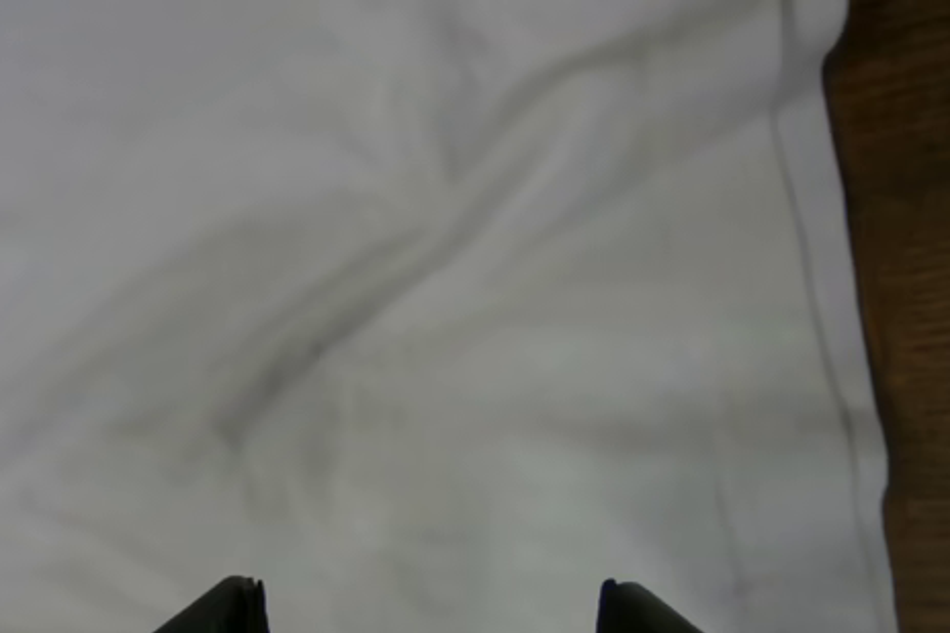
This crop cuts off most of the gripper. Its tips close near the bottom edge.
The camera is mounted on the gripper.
the white cloth at pixel (314, 308) horizontal side vs hand = left
the white cloth at pixel (314, 308) ahead of fingertips along the tool axis (cm) = 8.8
EE-frame vertical error the white cloth at pixel (314, 308) (cm; count down as positive) = -1.4
